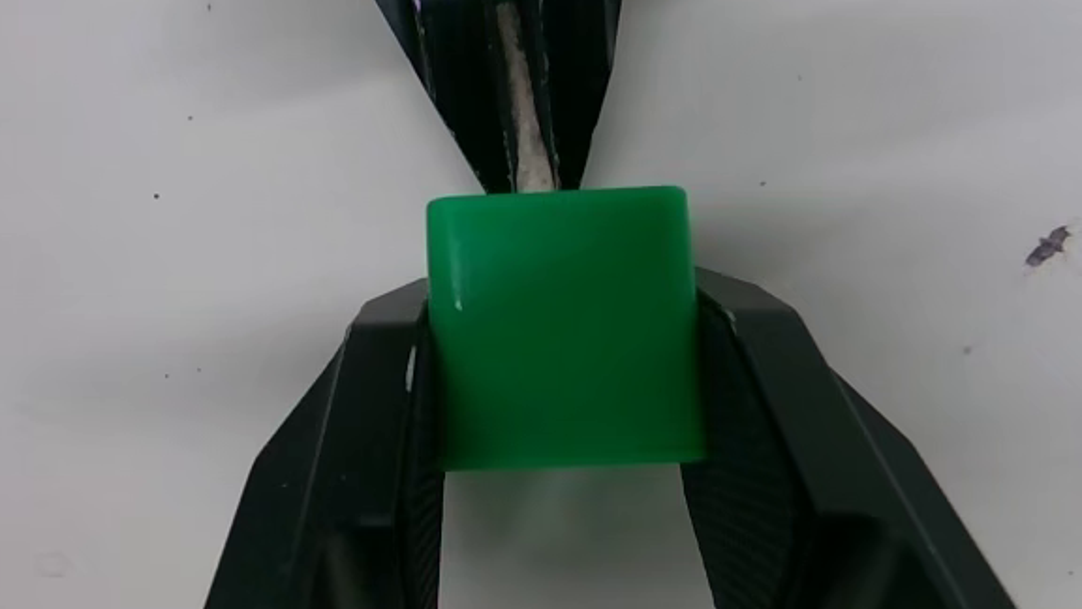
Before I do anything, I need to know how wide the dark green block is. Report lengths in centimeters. 2.8 cm
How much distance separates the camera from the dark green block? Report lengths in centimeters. 7.7 cm
